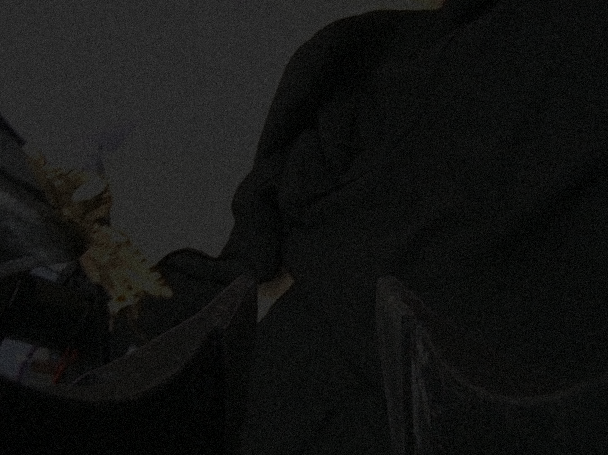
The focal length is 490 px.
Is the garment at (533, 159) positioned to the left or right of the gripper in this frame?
right

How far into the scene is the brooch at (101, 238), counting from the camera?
10.4 cm

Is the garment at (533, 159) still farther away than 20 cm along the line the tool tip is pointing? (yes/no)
no

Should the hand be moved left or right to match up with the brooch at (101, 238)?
left

